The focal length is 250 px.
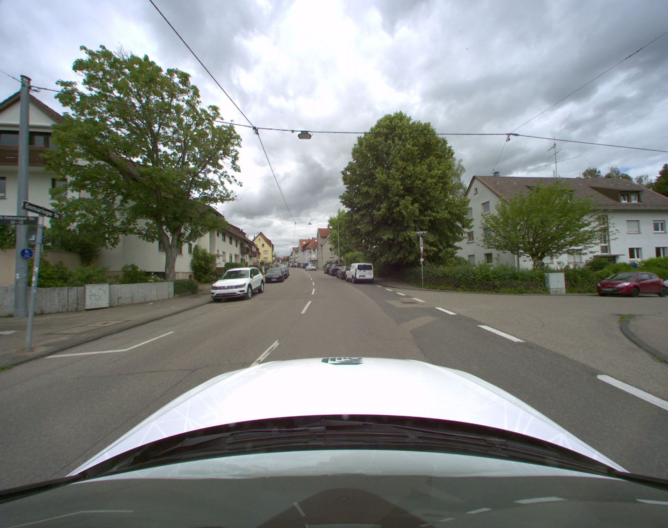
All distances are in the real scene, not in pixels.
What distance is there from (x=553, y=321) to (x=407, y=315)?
12.7 ft

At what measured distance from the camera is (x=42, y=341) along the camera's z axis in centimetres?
610

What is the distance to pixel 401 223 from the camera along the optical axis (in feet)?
67.2

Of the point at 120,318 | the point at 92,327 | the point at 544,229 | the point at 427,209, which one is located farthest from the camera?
the point at 427,209

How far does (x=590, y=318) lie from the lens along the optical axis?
7.45 m

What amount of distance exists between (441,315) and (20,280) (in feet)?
50.5

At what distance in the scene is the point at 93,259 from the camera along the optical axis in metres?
14.6

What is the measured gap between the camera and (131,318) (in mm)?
8861

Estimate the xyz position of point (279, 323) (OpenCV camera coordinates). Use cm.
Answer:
(-159, 163, 672)

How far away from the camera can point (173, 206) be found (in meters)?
13.8

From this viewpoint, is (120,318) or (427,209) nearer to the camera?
(120,318)

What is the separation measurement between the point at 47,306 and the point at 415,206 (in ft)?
66.6

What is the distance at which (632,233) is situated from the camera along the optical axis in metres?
25.2

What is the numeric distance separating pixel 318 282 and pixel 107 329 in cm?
1623

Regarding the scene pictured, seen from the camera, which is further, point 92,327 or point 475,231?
point 475,231

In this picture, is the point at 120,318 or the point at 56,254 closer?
the point at 120,318

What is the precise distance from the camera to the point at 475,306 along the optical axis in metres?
9.59

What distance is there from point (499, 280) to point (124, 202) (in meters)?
22.8

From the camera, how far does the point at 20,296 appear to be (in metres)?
10.2

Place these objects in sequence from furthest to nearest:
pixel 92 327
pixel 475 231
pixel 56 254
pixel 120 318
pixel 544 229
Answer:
pixel 475 231
pixel 544 229
pixel 56 254
pixel 120 318
pixel 92 327

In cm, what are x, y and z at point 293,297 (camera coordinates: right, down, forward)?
(-231, 176, 1271)

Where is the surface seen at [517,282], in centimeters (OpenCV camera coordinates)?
(1180, 132, 1652)

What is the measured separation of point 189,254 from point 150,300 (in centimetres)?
1348
